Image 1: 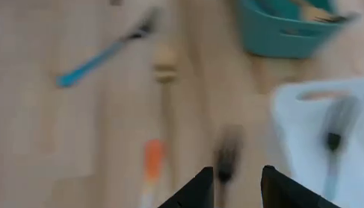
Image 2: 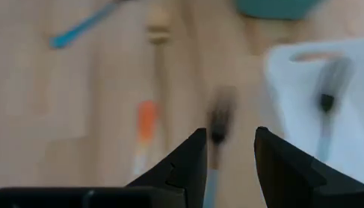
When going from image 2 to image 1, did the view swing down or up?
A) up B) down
A)
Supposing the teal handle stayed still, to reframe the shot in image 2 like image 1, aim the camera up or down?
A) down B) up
B)
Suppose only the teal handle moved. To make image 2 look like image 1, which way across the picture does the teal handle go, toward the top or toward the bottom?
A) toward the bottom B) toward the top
A)
